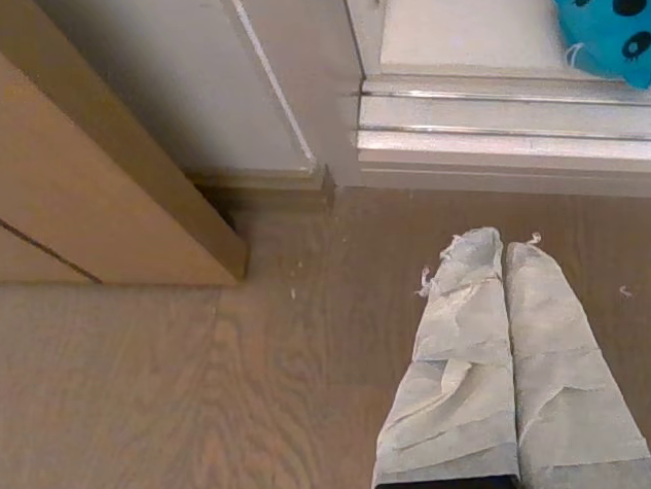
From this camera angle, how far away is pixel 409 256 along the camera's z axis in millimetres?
753

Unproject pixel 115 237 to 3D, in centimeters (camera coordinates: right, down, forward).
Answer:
(-18.4, -0.6, 63.4)

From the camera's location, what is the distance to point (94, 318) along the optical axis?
79.6cm

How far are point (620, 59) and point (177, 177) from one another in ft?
1.430

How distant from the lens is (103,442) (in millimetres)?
739

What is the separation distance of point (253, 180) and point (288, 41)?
0.763 ft

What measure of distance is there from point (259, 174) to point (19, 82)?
35.9cm

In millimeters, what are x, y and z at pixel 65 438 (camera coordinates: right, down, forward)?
(-274, 207, 750)

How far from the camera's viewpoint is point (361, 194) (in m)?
0.796

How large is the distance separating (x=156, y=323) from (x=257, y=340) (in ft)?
0.385

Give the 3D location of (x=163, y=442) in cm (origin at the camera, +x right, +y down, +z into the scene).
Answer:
(-16.8, 20.8, 72.6)

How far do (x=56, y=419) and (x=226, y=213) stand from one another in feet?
0.947

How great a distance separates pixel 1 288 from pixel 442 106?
54.7cm

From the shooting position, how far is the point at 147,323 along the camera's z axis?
2.563 ft

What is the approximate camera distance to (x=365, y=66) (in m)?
0.760

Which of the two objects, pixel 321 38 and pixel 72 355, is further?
pixel 72 355

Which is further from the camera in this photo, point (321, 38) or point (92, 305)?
point (92, 305)

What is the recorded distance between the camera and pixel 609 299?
0.690 metres

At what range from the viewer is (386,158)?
2.442 feet

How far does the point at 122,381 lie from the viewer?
29.96 inches

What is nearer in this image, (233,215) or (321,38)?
(321,38)
